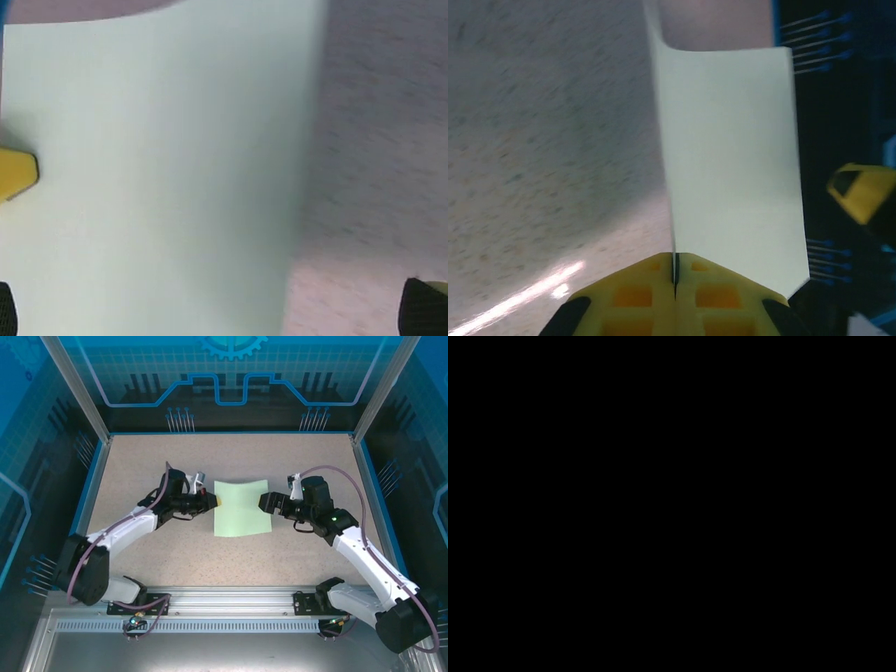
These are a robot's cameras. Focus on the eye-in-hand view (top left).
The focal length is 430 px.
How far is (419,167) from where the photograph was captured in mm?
263

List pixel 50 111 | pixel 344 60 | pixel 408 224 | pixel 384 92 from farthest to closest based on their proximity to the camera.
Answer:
pixel 344 60, pixel 384 92, pixel 408 224, pixel 50 111

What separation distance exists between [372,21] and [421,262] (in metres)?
0.160

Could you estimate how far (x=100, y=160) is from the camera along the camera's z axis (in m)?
0.208

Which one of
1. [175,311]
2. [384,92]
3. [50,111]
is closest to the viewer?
[175,311]

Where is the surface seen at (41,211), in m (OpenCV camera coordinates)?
(-0.095, 0.022, 0.219)

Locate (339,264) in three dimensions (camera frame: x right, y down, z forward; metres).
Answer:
(0.074, 0.061, 0.282)

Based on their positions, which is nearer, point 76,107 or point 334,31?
point 76,107

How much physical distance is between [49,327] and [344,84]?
0.237 m

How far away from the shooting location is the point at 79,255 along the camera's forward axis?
0.697ft

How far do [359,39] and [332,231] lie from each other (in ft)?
0.435

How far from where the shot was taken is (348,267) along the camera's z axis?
27.8 centimetres

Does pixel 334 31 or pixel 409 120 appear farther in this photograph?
pixel 334 31

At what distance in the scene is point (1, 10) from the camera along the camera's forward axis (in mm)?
726

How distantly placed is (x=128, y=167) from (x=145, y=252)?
4.1cm

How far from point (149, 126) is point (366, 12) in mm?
189

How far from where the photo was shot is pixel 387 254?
0.266m

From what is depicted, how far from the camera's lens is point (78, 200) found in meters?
0.212

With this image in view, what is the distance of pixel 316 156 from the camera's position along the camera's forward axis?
30.4 cm

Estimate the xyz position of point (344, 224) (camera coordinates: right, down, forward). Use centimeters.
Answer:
(7.7, 3.6, 28.5)

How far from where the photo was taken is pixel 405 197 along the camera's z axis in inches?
10.41

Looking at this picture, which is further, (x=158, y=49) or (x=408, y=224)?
(x=408, y=224)
